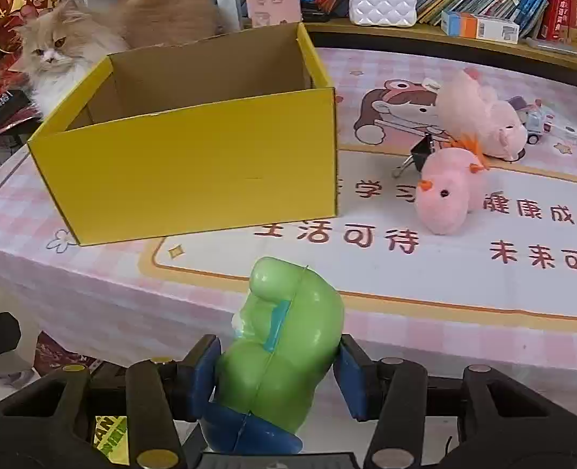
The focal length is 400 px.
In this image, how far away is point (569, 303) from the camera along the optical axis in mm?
253

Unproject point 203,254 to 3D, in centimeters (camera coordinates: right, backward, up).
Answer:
(-6.9, -32.3, -1.6)

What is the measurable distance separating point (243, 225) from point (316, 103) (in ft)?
0.404

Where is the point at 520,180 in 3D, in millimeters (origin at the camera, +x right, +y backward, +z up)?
(244, -367, 58)

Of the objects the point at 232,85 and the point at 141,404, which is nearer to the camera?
the point at 141,404

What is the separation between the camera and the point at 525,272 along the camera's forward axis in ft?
0.918

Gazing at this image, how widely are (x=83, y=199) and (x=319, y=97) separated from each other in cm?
20.6

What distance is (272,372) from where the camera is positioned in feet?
0.379

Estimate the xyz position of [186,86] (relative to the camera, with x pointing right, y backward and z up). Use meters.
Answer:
(-0.122, -0.453, 0.180)

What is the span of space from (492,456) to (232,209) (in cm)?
29.0

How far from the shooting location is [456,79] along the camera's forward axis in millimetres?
376

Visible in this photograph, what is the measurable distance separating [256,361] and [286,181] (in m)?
0.209

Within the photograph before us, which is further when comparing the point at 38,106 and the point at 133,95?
the point at 38,106

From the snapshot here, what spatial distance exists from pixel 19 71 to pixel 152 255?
0.752 m

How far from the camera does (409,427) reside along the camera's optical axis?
6.5cm

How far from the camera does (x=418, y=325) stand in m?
0.258

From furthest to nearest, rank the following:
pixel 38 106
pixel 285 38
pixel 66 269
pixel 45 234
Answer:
pixel 38 106
pixel 285 38
pixel 45 234
pixel 66 269

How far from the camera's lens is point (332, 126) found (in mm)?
280

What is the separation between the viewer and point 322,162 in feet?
0.989

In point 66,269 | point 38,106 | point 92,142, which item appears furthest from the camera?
point 38,106

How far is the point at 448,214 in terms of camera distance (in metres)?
0.298

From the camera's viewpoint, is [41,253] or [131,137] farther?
[41,253]

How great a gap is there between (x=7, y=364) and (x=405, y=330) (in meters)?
0.234
